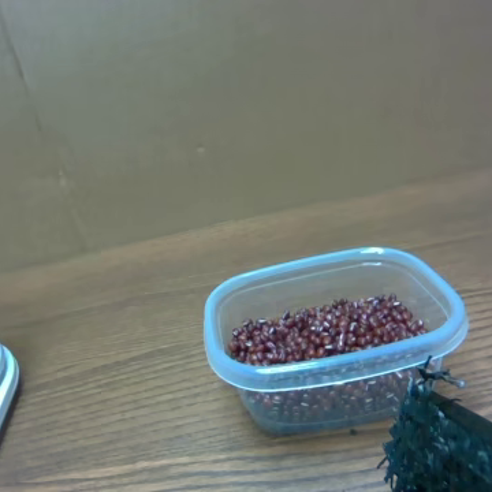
Operator: How far would the fingers have to move in a straight line to touch the bowl located at (342, 390) in m?
Robot: 0.197m.
